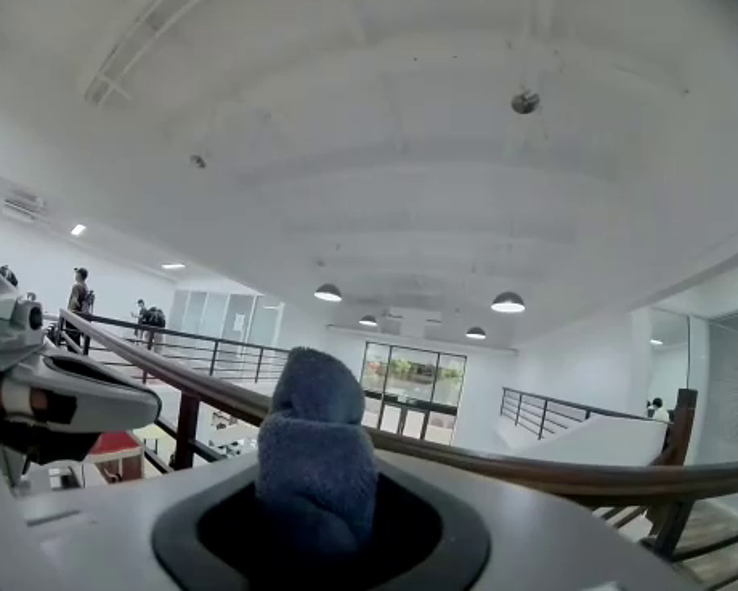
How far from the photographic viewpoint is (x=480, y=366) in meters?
7.308

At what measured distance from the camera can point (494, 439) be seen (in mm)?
6397

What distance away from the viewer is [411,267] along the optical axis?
553.9 centimetres

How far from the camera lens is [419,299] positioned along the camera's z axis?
7.043 metres

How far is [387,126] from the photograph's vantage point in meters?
2.579

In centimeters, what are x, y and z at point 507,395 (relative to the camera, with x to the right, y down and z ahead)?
(418.0, 280.9, 644.4)

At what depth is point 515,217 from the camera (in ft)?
11.686

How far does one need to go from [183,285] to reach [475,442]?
11.214 metres

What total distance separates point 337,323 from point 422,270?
4388 millimetres

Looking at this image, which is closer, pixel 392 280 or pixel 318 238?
pixel 318 238

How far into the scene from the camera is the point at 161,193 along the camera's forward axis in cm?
254.3

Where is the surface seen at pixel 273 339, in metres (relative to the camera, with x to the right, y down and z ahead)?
(-2.396, 1.088, 5.706)

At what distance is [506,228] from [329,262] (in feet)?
12.818

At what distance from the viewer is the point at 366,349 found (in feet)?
27.844

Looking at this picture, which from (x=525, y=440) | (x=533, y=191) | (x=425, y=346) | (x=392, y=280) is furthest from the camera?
(x=425, y=346)

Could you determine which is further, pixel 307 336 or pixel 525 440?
pixel 307 336

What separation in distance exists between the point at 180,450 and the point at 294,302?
5750 millimetres

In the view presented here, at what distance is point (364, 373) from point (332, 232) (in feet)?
17.380

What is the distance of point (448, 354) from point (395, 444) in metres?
8.024

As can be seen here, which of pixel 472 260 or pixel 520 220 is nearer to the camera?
pixel 520 220

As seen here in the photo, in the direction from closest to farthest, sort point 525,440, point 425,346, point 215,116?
point 215,116 < point 525,440 < point 425,346

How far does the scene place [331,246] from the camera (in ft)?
17.549

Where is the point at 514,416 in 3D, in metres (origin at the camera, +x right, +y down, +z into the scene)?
(3.885, 2.995, 5.498)
